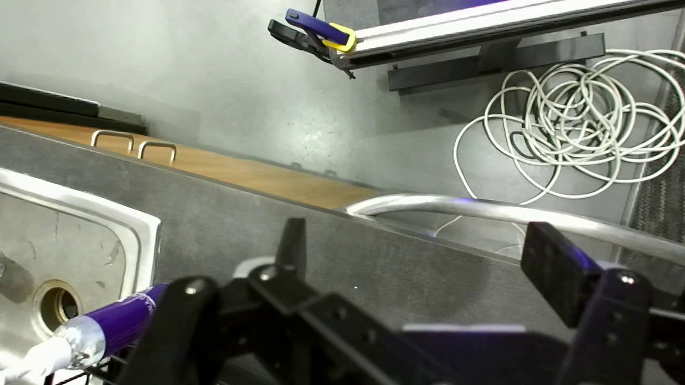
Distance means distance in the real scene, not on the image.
Find the distance between the point at (535, 203) and the point at (140, 368).
126 cm
Find the distance between the point at (440, 360) and the point at (522, 358).
2 cm
Find the distance between the point at (475, 229) and the point at (621, 14).
75 cm
I want to know how far the point at (140, 368) is from the camera.
8 cm
